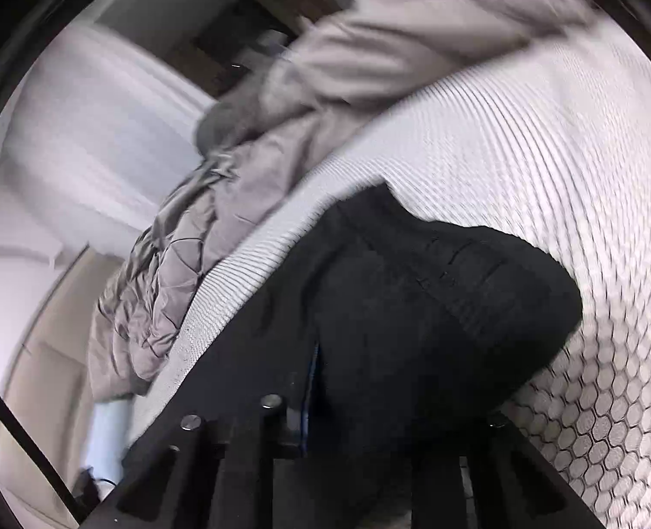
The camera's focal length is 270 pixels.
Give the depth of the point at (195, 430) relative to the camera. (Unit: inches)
2.5
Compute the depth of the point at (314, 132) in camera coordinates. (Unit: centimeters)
43.3
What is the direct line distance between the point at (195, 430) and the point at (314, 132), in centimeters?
46.4
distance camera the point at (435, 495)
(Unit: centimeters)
4.0
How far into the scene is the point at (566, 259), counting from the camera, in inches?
4.1
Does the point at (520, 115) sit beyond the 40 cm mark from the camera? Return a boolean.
False
